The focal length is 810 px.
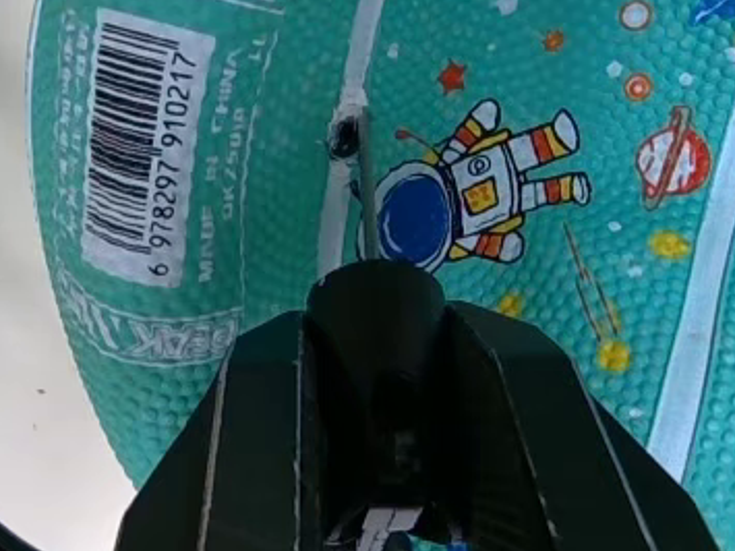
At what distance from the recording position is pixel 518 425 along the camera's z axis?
0.236 feet

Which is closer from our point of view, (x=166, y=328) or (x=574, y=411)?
(x=574, y=411)

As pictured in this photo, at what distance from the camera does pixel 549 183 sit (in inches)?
4.66

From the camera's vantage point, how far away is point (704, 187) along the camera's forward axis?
0.397 ft

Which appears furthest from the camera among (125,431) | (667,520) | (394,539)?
(125,431)

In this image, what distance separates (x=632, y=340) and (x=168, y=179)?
0.070 meters

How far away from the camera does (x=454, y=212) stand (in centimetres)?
11.7

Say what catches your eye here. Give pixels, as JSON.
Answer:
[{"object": "needle", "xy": [365, 189]}]

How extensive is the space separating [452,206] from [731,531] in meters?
0.065

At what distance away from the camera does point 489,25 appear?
116mm

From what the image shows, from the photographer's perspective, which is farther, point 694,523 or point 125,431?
point 125,431

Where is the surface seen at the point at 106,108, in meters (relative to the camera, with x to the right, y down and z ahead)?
(-0.033, -0.021, 0.099)

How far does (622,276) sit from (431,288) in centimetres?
3.8

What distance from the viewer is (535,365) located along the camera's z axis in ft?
0.263

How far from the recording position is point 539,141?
0.387 feet

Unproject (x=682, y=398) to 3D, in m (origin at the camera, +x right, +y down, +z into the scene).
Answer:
(0.046, 0.018, 0.122)

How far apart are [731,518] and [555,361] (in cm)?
6.3

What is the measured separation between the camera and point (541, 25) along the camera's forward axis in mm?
116
